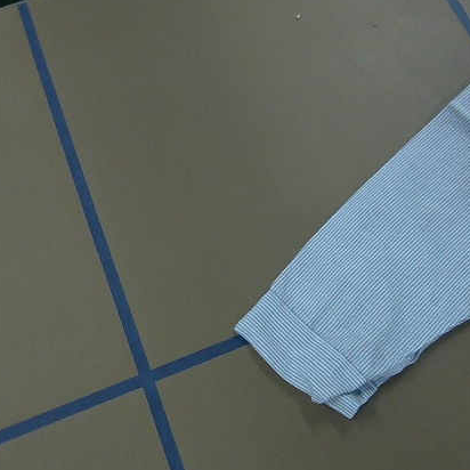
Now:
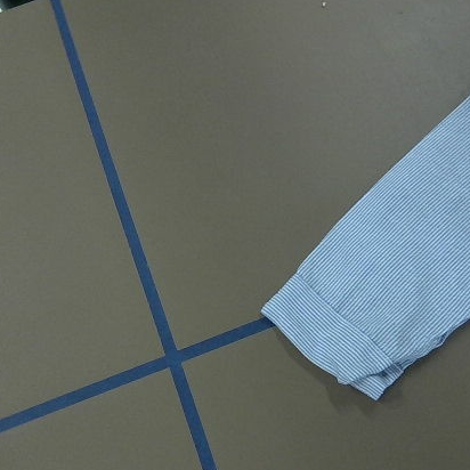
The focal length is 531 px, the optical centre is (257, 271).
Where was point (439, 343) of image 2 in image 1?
[413, 360]
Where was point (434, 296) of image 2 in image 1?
[407, 312]
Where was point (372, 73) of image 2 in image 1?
[346, 87]
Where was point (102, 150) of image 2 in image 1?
[72, 163]
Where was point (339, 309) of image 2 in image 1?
[313, 327]
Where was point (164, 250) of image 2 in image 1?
[137, 266]
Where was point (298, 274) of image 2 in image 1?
[271, 291]
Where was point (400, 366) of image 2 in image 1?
[375, 384]
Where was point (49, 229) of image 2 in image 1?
[17, 245]
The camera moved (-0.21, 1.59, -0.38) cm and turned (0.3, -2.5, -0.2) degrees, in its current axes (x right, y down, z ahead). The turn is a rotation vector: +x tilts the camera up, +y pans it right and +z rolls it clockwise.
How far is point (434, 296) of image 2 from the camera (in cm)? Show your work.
Match in image 1: (407, 312)
Lens distortion: small
Corrected for the turn = (407, 312) rotated by (-0.3, 2.5, 0.2) degrees = (432, 316)
Parallax in y = 316 - 296 = 20 px
Pixels from centre = 316 - 271 = 45 px
Depth = (focal length * move down - pixels from centre * move ahead) / parallax = (531 * 1.59 - 45 * (-0.38)) / 20 = (844.29 - (-17.1)) / 20 = 861.39 / 20 = 43.1 cm
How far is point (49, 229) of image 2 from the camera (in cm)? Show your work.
Match in image 1: (17, 245)
Lens distortion: small
Corrected for the turn = (17, 245) rotated by (-0.3, 2.5, 0.2) degrees = (45, 247)
Parallax in y = 247 - 229 = 18 px
Pixels from centre = 247 - 271 = -24 px
Depth = (focal length * move down - pixels from centre * move ahead) / parallax = (531 * 1.59 - (-24) * (-0.38)) / 18 = (844.29 - 9.12) / 18 = 835.17 / 18 = 46.4 cm
